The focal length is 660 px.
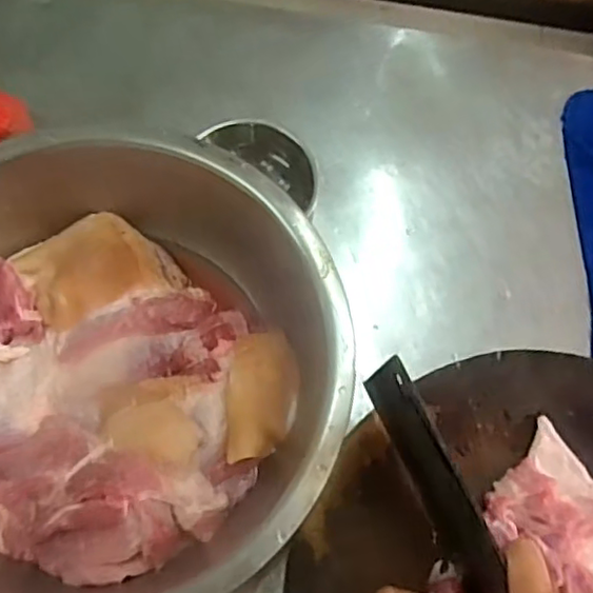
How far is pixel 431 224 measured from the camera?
2.137ft

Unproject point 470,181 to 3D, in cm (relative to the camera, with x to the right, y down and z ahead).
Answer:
(17.0, -11.2, 67.0)

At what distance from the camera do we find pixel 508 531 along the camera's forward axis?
0.469m

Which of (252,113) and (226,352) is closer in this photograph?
(226,352)

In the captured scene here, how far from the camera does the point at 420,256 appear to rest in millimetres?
638

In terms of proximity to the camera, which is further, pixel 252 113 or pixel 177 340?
pixel 252 113

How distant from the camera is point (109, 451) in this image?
464mm

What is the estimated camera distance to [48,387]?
51.9 centimetres

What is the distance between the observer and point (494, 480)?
0.504 metres

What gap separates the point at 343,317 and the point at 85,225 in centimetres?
24.6

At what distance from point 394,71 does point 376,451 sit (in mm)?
430

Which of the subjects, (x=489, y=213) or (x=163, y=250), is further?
(x=489, y=213)

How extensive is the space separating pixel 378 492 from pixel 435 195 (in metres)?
0.307

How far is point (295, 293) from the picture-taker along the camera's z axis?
1.925 feet

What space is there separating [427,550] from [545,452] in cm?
11.7

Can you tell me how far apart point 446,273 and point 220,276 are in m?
0.212

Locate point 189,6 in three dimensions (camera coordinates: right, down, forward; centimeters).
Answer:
(-12.2, -32.3, 74.5)

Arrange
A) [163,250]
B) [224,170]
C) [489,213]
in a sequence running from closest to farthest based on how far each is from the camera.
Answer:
[224,170] → [163,250] → [489,213]

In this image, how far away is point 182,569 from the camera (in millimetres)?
478

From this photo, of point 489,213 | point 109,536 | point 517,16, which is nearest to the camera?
point 109,536

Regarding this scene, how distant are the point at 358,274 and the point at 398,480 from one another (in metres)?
0.203

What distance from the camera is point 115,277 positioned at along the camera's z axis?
536 millimetres

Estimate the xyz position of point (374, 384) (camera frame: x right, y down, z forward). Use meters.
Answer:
(0.058, 0.068, 0.503)
